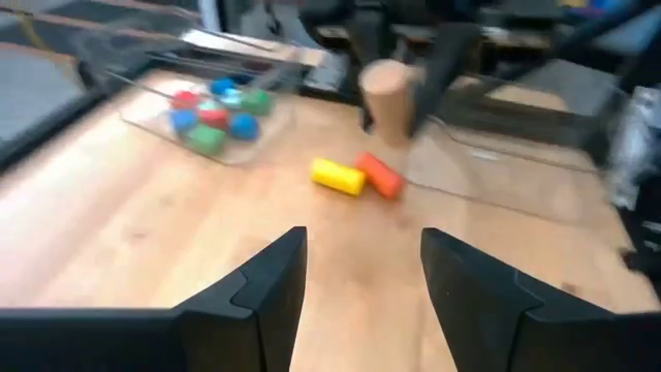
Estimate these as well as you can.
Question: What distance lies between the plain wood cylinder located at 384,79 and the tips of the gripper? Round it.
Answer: Around 14 centimetres.

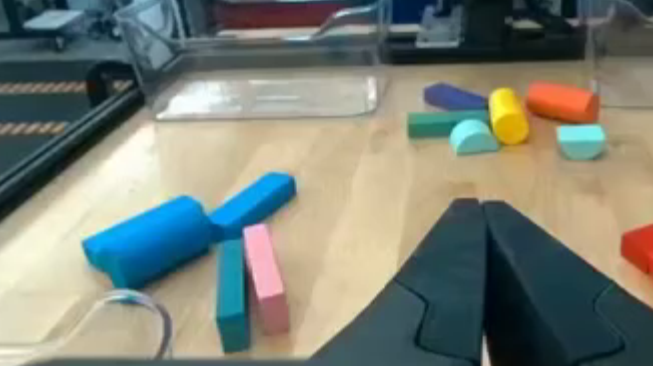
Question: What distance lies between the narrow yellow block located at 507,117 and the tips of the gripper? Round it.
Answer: Around 41 centimetres.

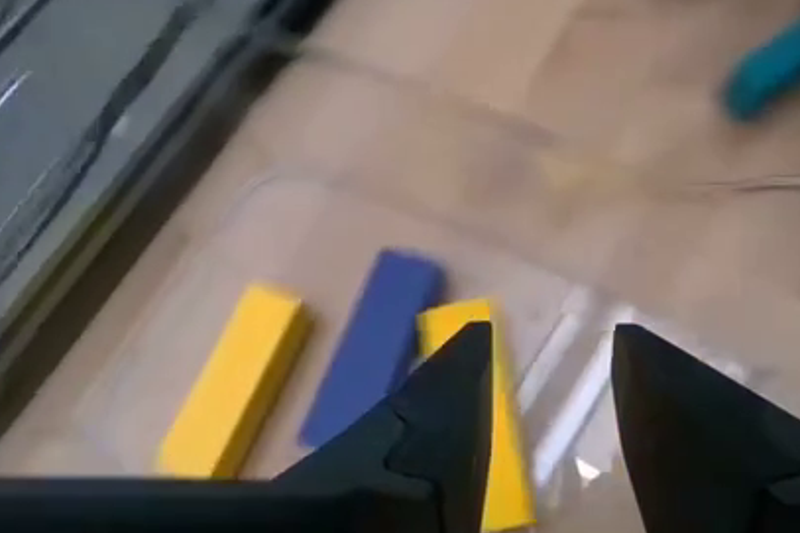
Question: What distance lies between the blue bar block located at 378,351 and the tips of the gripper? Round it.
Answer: Around 12 centimetres.

